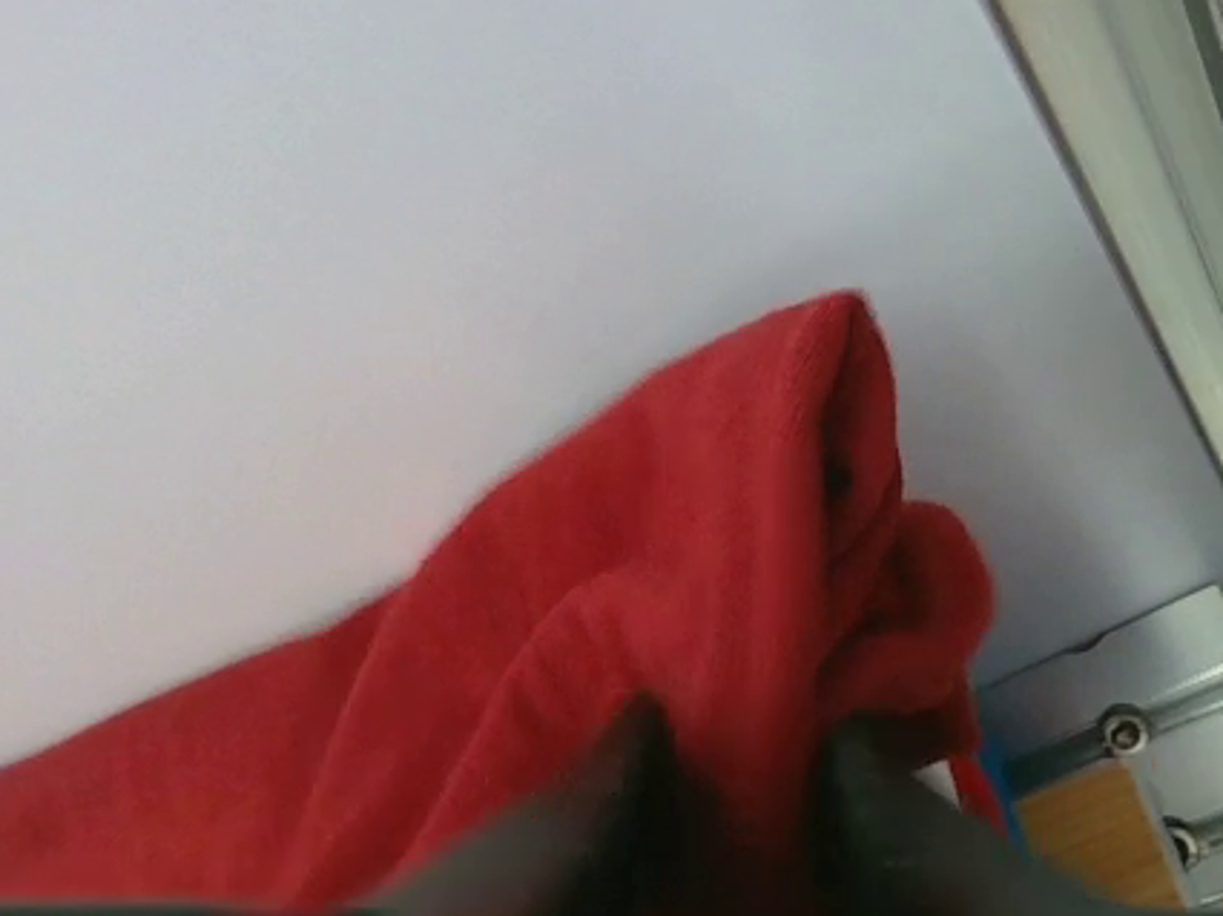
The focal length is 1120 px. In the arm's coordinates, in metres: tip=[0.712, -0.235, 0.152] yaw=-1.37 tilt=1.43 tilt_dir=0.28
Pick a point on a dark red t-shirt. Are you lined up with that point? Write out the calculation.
Dark red t-shirt: at (564, 618)
Spot straight below the gripper: (740, 733)
Offset right in the picture ≈ -0.021 m
Offset up in the picture ≈ 0.018 m
Picture right, in the arm's axes = (cos(yaw), sin(yaw)) = (cos(-1.37), sin(-1.37)) = (0.199, -0.980)
Picture up, in the arm's axes = (-sin(yaw), cos(yaw)) = (0.980, 0.199)
Move = offset right × picture right + offset up × picture up = -0.021 × (0.199, -0.980) + 0.018 × (0.980, 0.199) = (0.013, 0.024) m
New position = tip + move = (0.712, -0.235) + (0.013, 0.024) = (0.725, -0.211) m
Length of the move = √(0.013² + 0.024²) = 0.027 m
Lined up (within 0.02 m)? 0.027 ≥ 0.02, so no
